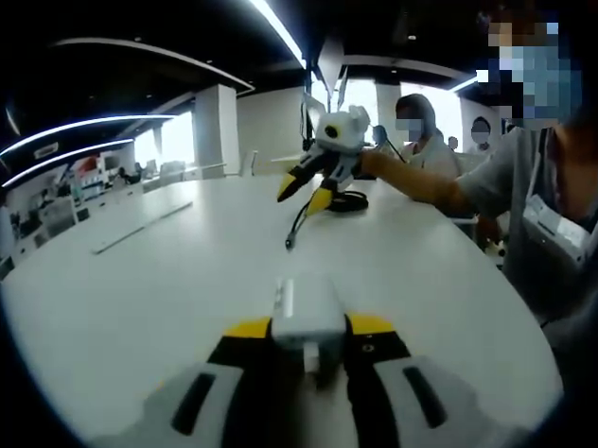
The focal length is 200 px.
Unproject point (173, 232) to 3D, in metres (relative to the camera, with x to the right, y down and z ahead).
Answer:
(-0.218, 0.014, 0.298)

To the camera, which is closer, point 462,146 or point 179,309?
point 179,309

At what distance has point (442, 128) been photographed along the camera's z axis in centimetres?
351.6

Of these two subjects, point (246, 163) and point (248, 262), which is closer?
point (248, 262)

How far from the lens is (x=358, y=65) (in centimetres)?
317.8

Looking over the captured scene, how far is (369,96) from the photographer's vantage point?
12.500 ft

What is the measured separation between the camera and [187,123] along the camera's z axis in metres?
4.497

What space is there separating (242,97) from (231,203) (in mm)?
5424

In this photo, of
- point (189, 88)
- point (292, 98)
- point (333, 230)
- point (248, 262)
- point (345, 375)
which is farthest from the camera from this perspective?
point (292, 98)

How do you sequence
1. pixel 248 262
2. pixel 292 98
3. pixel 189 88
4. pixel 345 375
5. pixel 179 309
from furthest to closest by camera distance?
1. pixel 292 98
2. pixel 189 88
3. pixel 248 262
4. pixel 179 309
5. pixel 345 375

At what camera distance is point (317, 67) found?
623 mm

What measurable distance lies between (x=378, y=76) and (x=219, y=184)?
4.715 metres

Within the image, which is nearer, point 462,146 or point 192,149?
point 462,146

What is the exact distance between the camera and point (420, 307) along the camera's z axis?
4.75 inches

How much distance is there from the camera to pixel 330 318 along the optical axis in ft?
0.271

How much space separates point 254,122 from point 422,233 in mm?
5376

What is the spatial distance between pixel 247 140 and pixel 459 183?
5.303 m

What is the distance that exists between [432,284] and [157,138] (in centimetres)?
707.2

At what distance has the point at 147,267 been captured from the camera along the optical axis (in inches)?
7.53

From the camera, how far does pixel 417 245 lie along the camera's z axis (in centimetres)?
20.9

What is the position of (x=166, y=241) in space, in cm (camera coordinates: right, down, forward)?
(-20.8, 2.7, 26.1)

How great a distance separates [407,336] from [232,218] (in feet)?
1.033

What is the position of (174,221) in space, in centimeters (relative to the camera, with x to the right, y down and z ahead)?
(-25.3, -0.5, 35.0)
